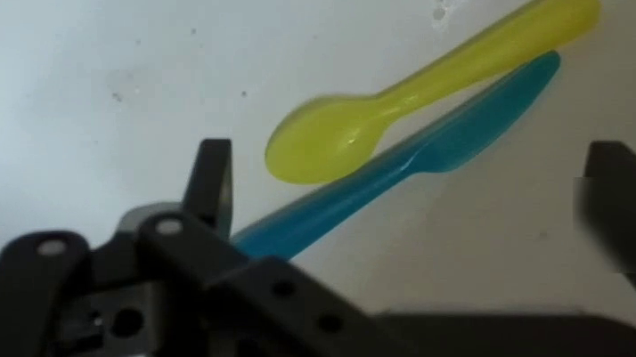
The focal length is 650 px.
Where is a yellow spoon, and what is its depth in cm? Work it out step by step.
Position in the image: (325, 138)
Endpoints: (268, 168), (599, 3)
Size in pixels = sqrt((599 - 268)^2 + (168 - 3)^2) = 370 px
Actual size ≈ 16.0 cm
Distance from the camera = focal length * actual size / size in pixels = 650 * 16.0 / 370 = 28.1 cm
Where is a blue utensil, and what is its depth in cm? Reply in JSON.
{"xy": [452, 141], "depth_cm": 29.3}
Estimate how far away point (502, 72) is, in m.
0.288
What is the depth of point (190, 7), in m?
0.259
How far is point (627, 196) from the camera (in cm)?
13.9
